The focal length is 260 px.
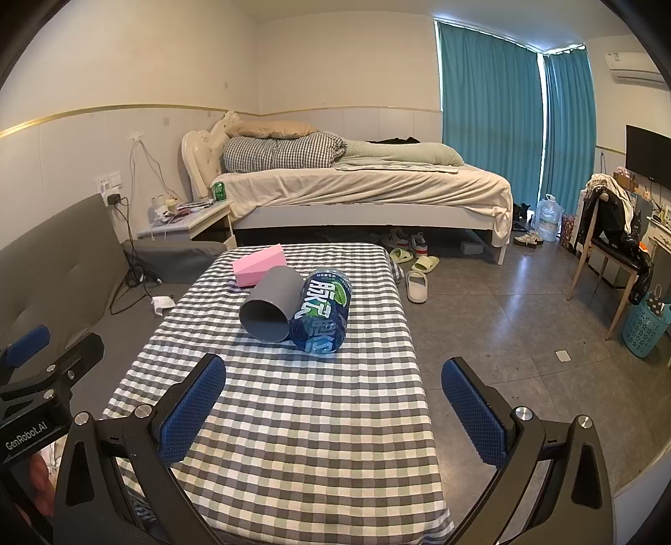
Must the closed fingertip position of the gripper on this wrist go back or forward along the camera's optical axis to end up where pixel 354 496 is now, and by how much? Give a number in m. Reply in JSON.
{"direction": "forward", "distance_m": 0.030}

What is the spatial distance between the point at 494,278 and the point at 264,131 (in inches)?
74.19

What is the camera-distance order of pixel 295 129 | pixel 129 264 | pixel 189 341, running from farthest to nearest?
1. pixel 295 129
2. pixel 129 264
3. pixel 189 341

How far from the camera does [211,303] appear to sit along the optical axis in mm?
413

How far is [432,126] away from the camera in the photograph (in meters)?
2.412

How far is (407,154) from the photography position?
175.0 cm

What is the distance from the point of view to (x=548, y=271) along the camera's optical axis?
4.830 feet

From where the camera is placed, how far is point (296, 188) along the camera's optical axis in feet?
4.841

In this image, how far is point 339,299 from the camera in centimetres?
31.8

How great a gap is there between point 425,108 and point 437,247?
1803 millimetres

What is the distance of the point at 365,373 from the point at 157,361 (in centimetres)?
28.8

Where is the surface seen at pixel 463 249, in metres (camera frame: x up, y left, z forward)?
(0.226, -0.914, 1.685)

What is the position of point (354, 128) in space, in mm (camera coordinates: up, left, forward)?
(1696, -211, 2503)

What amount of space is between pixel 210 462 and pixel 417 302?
3.877 feet

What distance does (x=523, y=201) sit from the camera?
265.4 centimetres

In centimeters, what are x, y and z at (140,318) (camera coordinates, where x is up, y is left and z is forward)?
(-12.7, 66.6, 69.2)

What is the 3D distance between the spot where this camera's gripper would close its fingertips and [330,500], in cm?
14.8

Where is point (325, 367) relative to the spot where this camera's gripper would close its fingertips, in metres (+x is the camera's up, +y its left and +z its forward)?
(-0.066, 0.013, 0.167)

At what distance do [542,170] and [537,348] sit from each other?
297.7 centimetres

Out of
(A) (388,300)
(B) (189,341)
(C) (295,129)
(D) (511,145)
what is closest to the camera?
(B) (189,341)

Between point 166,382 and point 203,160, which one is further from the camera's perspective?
point 203,160

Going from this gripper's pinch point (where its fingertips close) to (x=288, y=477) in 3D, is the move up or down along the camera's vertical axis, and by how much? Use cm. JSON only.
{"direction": "down", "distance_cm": 13.5}

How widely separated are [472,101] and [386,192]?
86.99 inches

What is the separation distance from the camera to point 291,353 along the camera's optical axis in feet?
1.041

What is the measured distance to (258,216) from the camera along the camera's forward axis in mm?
1534

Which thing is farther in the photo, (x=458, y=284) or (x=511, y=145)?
(x=511, y=145)

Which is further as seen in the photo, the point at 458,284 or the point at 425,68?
the point at 425,68
